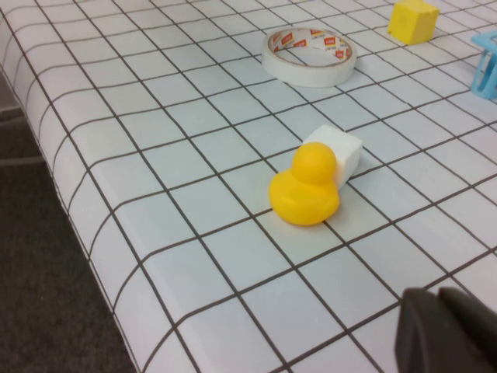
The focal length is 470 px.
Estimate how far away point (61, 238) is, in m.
1.046
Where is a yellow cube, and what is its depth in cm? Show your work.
Pixel: (413, 21)
Endpoints: (392, 15), (433, 28)
Apparent span = √((433 − 392)² + (28 − 15)²) = 43 px
True span ≈ 4.6 cm
Depth = focal length × true span ÷ apparent span = 470 × 4.6 ÷ 43 = 50.3 cm
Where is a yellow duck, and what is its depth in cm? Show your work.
Pixel: (304, 198)
Endpoints: (300, 147), (306, 224)
Apparent span = √((306 − 300)² + (224 − 147)²) = 77 px
True span ≈ 5.1 cm
Depth = focal length × true span ÷ apparent span = 470 × 5.1 ÷ 77 = 31.1 cm
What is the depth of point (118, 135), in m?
0.350
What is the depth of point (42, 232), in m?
1.055
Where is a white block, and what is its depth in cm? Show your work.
Pixel: (345, 145)
Endpoints: (320, 127), (354, 170)
Apparent span = √((354 − 320)² + (170 − 127)²) = 55 px
True span ≈ 3.9 cm
Depth = focal length × true span ÷ apparent span = 470 × 3.9 ÷ 55 = 33.3 cm
